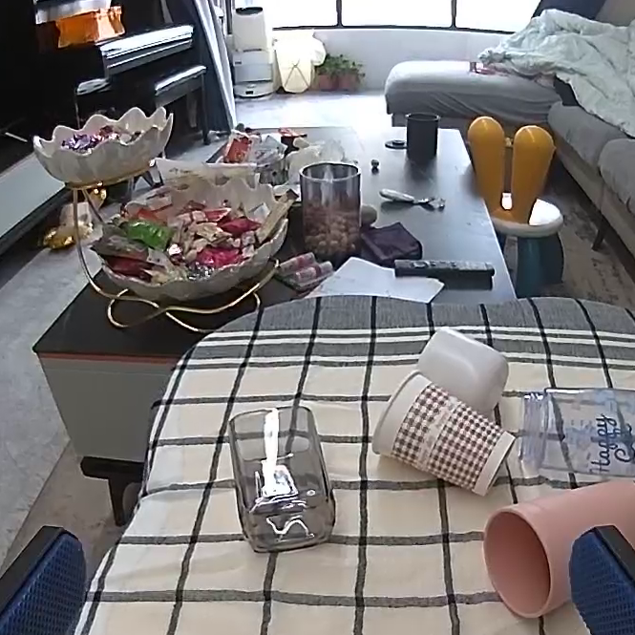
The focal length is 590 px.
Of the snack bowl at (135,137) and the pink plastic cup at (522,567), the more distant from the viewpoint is the snack bowl.
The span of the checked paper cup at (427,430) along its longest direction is 4 inches.
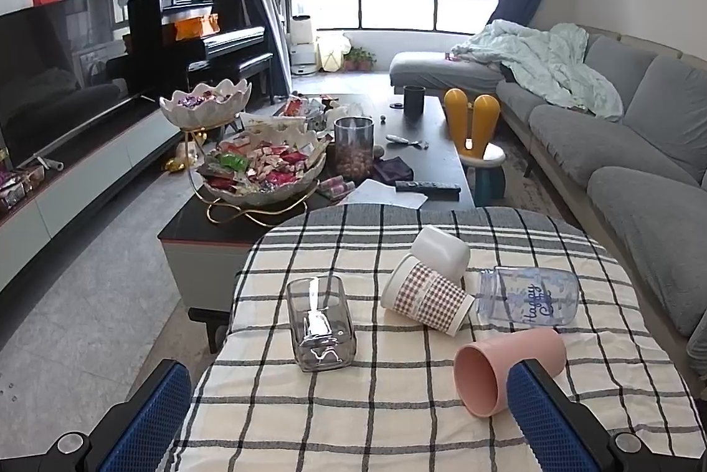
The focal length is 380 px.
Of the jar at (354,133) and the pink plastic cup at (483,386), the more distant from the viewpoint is the jar.
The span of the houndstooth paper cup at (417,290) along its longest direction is 4 inches.
